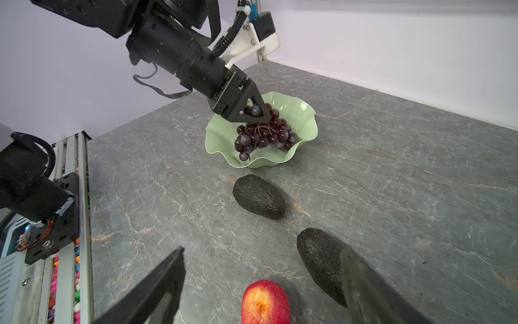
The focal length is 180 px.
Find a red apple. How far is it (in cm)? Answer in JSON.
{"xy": [265, 308], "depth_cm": 17.8}
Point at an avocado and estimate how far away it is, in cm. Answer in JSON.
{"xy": [256, 195], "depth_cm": 27.2}
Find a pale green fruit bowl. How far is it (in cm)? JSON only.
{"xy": [294, 108], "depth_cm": 41.0}
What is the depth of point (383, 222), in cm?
26.2
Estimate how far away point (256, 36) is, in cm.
26.2
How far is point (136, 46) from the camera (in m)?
0.215
